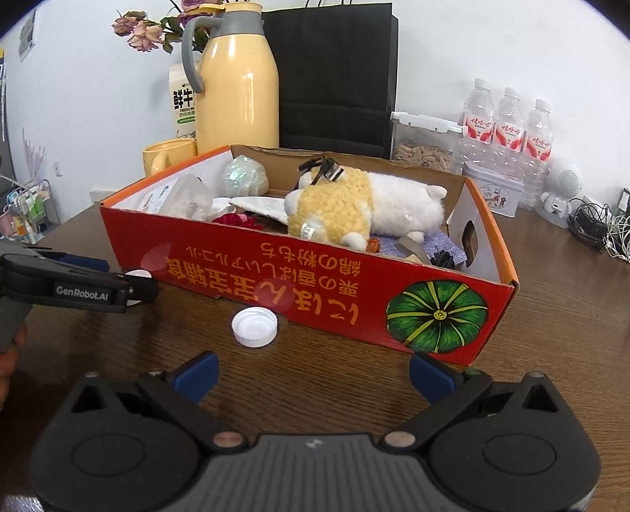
### closer one? the point at (81, 343) / the point at (508, 273)
Return JSON.
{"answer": "point at (508, 273)"}

### closer one? the point at (152, 398) / the point at (432, 318)
Return JSON.
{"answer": "point at (152, 398)"}

### closer one? the point at (345, 129) / the point at (478, 445)
Return JSON.
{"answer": "point at (478, 445)"}

### How far from the camera would you say the point at (369, 329) is in millimeters? Return JSON.
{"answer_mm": 180}

